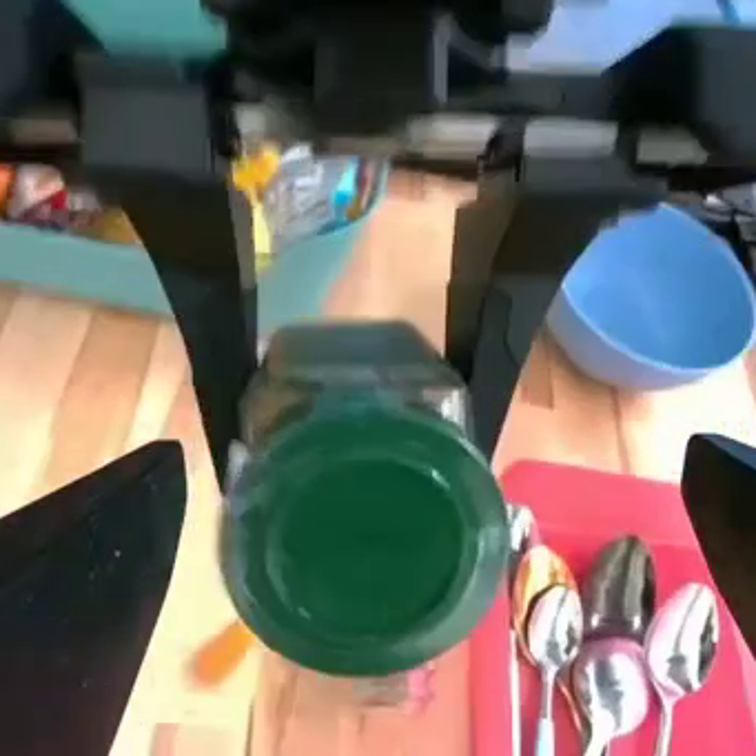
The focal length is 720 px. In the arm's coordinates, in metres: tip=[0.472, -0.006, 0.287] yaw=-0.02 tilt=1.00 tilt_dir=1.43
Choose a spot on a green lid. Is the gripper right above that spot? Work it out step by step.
Green lid: pixel (366, 511)
Going straight down, the gripper lands at: (454, 477)
Gap right in the picture ≈ -0.013 m
Gap up in the picture ≈ -0.004 m
Picture right, in the arm's axes = (cos(yaw), sin(yaw)) = (cos(-0.02), sin(-0.02)) = (1.000, -0.020)
Picture up, in the arm's axes = (-sin(yaw), cos(yaw)) = (0.020, 1.000)
Move = gap right * picture right + gap up * picture up = -0.013 * (1.000, -0.020) + (-0.004) * (0.020, 1.000) = (-0.013, -0.004) m
Goal = tip + move = (0.472, -0.006) + (-0.013, -0.004) = (0.459, -0.010) m
Distance to move = sqrt((-0.013)^2 + (-0.004)^2) = 0.014 m
Lined up (within 0.02 m)? 0.014 < 0.02, so yes
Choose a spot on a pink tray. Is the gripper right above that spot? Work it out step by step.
Pink tray: pixel (593, 506)
Going straight down, the gripper lands at: (454, 477)
Gap right in the picture ≈ 0.161 m
Gap up in the picture ≈ 0.124 m (measured parallel to the ground, though from here the point appears below the landing spot)
Picture right, in the arm's axes = (cos(yaw), sin(yaw)) = (cos(-0.02), sin(-0.02)) = (1.000, -0.020)
Picture up, in the arm's axes = (-sin(yaw), cos(yaw)) = (0.020, 1.000)
Move = gap right * picture right + gap up * picture up = 0.161 * (1.000, -0.020) + 0.124 * (0.020, 1.000) = (0.163, 0.121) m
Goal = tip + move = (0.472, -0.006) + (0.163, 0.121) = (0.635, 0.115) m
Distance to move = sqrt(0.163^2 + 0.121^2) = 0.203 m
Lined up (within 0.02 m)? 0.203 >= 0.02, so no
